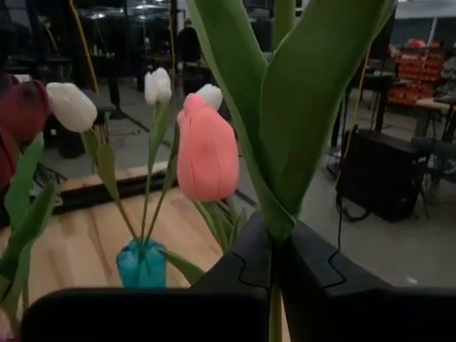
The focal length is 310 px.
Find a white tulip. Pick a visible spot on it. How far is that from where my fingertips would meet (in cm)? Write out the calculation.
Where the fingertips would meet: at (275, 225), depth ≈ 10.9 cm
White tulip: at (74, 108), depth ≈ 26.3 cm
Forward = object depth − fingertip depth = 26.3 − 10.9 = 15.4 cm
Right of the fingertips ≈ -15.7 cm
Down from the fingertips ≈ -7.4 cm
Straight-line distance = √(forward² + right² + down²) = √(15.4² + (-15.7)² + (-7.4)²) = 23.2 cm
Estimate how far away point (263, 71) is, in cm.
8.6
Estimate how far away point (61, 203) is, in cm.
65.9
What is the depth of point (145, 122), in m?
4.778
